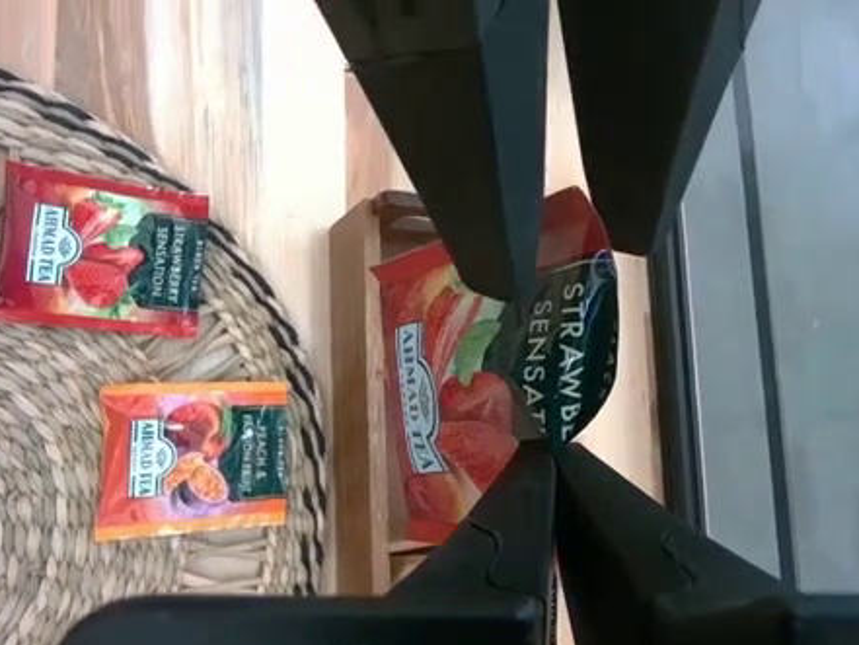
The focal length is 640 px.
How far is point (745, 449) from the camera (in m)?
1.818
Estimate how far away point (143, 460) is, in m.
0.266
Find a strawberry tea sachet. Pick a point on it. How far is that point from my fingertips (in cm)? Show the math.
Where the fingertips would meet: pixel (554, 461), depth: about 10.9 cm
Strawberry tea sachet: pixel (102, 240), depth: about 26.9 cm
Forward = object depth - fingertip depth = 26.9 - 10.9 = 16.0 cm
Right of the fingertips: about -17.8 cm
Down from the fingertips: about -6.7 cm
Straight-line distance = sqrt(forward^2 + right^2 + down^2) = sqrt(16.0^2 + (-17.8)^2 + (-6.7)^2) = 24.9 cm
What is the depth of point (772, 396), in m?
1.922
